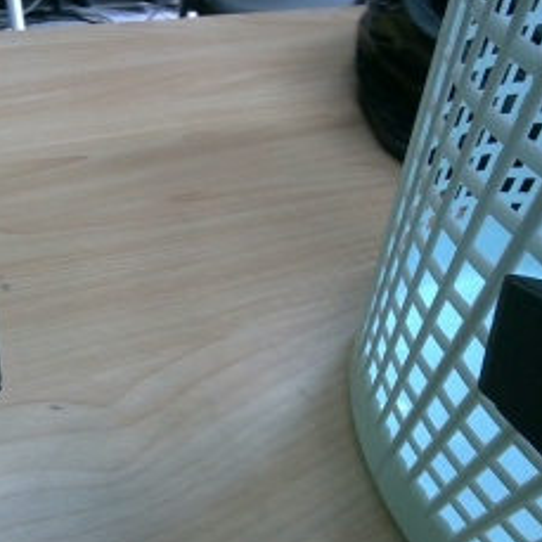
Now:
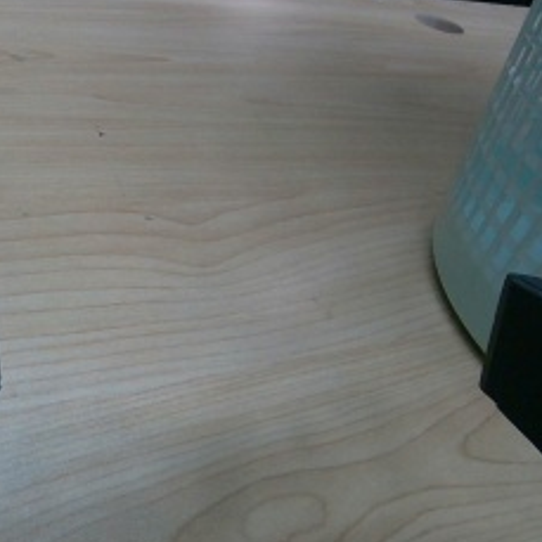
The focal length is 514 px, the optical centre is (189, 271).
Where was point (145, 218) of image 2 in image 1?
[52, 408]
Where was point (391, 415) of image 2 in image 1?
out of view
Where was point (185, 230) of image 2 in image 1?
[98, 417]
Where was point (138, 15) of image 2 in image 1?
[53, 98]
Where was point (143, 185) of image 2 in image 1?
[50, 357]
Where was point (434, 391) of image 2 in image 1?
out of view
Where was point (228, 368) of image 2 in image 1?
out of view
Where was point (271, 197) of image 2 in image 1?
[197, 343]
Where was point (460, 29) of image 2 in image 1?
hidden
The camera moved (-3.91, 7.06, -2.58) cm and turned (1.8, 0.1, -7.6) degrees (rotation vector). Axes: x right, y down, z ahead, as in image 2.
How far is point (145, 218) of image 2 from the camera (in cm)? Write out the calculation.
Same point in image 1: (52, 408)
Lens distortion: small
Corrected for the turn = (52, 408) rotated by (-1.8, -0.1, 7.6) degrees = (32, 406)
Shift in y = 406 - 218 = 188 px
Pixels from centre = 406 - 271 = 135 px
Depth = (focal length * move down - pixels from centre * move ahead) / shift = (514 * 7.06 - 135 * (-2.58)) / 188 = (3628.84 - (-348.3)) / 188 = 3977.14 / 188 = 21.2 cm
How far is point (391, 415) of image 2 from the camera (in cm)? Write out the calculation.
Same point in image 1: out of view, so can't triangulate
Estimated depth ≈ 16.3 cm
